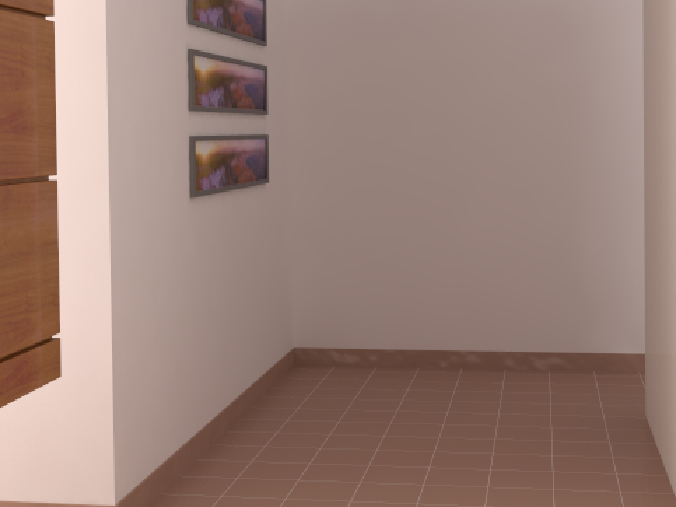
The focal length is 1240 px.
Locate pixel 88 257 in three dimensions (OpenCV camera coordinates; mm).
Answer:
(-819, 10, 4083)

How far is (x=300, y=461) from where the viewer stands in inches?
199

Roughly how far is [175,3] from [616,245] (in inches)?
121

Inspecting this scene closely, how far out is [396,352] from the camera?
6.99 m

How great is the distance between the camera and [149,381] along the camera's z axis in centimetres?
450

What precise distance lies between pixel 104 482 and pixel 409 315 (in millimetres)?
3081

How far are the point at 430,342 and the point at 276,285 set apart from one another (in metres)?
0.96

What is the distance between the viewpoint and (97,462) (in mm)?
4146

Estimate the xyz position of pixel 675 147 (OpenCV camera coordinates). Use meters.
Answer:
(1.18, -0.37, 4.34)

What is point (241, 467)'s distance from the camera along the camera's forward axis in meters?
4.98

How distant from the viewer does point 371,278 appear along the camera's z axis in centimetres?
698

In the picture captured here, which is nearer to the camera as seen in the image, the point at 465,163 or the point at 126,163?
the point at 126,163

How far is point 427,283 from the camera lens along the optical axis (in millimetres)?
6937

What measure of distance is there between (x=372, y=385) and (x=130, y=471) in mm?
2374

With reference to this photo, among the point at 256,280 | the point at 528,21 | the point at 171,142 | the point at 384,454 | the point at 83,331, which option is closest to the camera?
the point at 83,331

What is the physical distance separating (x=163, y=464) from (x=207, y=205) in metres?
1.16

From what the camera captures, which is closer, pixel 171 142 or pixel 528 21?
pixel 171 142

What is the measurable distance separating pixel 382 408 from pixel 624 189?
1.86m

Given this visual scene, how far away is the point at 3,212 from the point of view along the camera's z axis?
7.85ft

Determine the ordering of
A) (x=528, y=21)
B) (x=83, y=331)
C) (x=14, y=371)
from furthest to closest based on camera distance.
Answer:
1. (x=528, y=21)
2. (x=83, y=331)
3. (x=14, y=371)

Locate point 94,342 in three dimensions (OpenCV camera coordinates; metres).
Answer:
(-0.80, 0.29, 4.11)

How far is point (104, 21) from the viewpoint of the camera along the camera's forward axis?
400cm

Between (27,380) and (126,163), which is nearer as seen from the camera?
(27,380)
